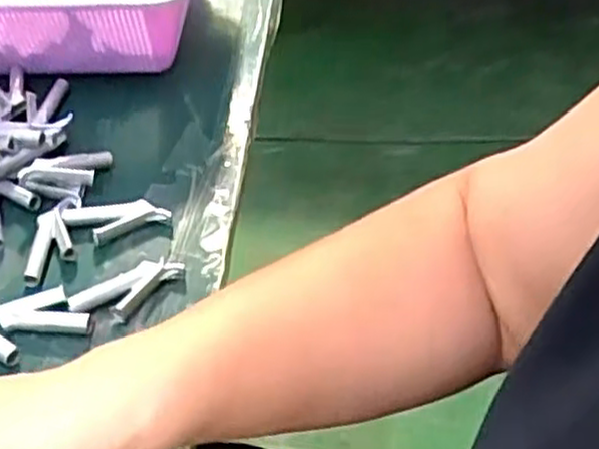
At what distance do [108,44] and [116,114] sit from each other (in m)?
0.058

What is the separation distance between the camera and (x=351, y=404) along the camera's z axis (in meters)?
0.341

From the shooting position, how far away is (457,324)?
344mm

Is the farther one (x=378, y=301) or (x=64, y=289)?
(x=64, y=289)

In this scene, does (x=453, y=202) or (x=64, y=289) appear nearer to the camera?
(x=453, y=202)

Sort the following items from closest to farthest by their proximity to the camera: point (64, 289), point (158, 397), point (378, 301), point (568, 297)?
point (568, 297)
point (158, 397)
point (378, 301)
point (64, 289)

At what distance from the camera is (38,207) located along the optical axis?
0.465 metres

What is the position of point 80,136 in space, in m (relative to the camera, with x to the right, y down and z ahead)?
(-0.150, -0.061, 0.518)

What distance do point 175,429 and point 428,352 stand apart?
4.50 inches

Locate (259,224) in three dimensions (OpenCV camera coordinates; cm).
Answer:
(-7.3, 0.0, 141.0)

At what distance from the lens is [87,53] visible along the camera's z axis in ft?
1.750

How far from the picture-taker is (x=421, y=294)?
0.337 metres

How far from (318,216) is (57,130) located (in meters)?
0.972

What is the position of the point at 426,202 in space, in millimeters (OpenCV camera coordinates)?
(56, -10, 360)

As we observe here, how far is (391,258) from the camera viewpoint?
34.4cm

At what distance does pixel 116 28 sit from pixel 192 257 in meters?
0.177

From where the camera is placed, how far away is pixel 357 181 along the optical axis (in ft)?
4.727

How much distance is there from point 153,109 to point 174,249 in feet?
0.518

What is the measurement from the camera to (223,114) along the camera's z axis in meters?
0.567

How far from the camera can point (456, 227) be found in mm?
347

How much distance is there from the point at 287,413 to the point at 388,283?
6.9cm

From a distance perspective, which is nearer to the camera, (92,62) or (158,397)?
(158,397)

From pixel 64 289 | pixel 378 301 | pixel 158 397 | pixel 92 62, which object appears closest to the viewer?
pixel 158 397
